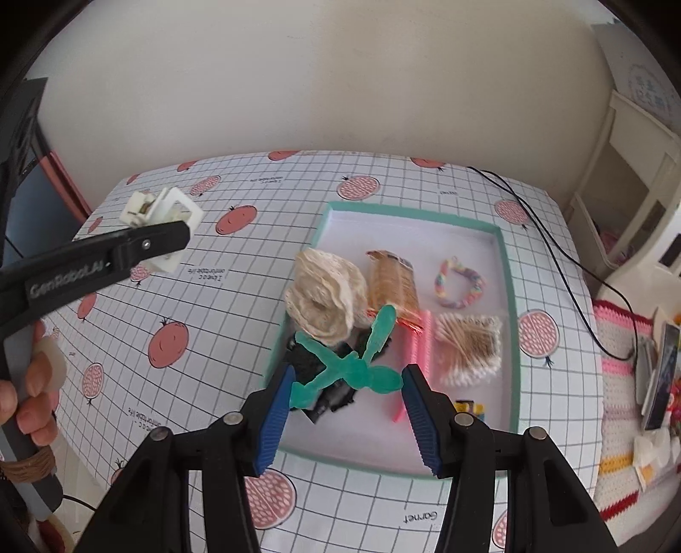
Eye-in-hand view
which of the teal-rimmed tray at pixel (x=505, y=272) and the translucent green hair clip at pixel (x=356, y=362) does the camera see from farther away

The teal-rimmed tray is more distant.

which of the pink comb at pixel (x=419, y=340) and the pomegranate-print tablecloth at pixel (x=204, y=298) does the camera see from farther away

The pomegranate-print tablecloth is more distant.

which of the point at (x=272, y=278) and the point at (x=352, y=477) does the camera see from farther away

The point at (x=272, y=278) is more distant.

which of the point at (x=417, y=115) and the point at (x=321, y=147) does the camera see from farther away

The point at (x=321, y=147) is more distant.

which of the point at (x=493, y=415) and the point at (x=481, y=269) does the camera see from farther away

The point at (x=481, y=269) is more distant.

So how far away from us is the point at (x=530, y=110) in this picture, in inches? Round it.

Looks like 11 inches.

Could you work out the distance between the pomegranate-print tablecloth at pixel (x=204, y=298) and the pink comb at pixel (x=419, y=340), in inches? Round it.

It's about 10 inches.

